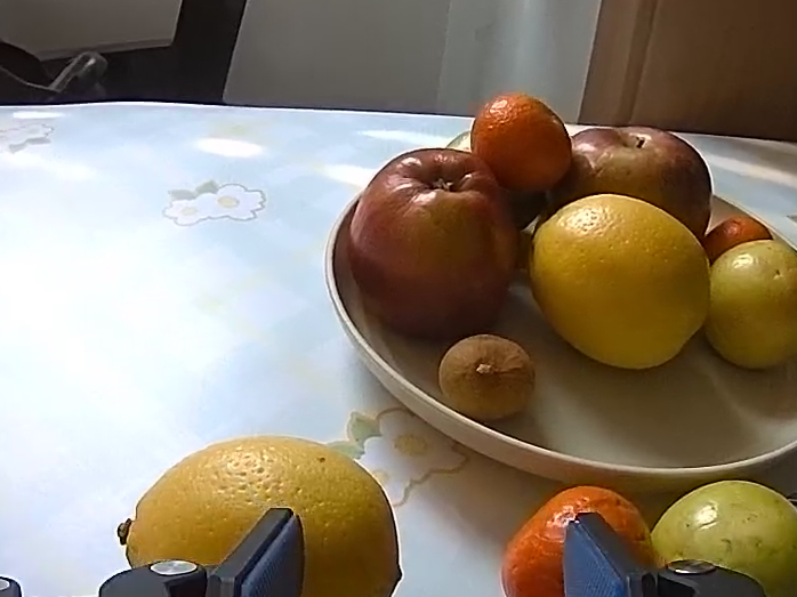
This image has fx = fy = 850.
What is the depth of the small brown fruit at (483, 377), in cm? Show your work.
Actual span: about 2.9 cm
Edges: (439, 377), (534, 377)
Span in pixels = 534 - 439 = 95 px
Depth = focal length * actual span / span in pixels = 850 * 2.9 / 95 = 25.9 cm
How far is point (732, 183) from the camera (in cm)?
44.2
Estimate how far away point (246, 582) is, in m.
0.111
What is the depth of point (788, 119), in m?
0.538
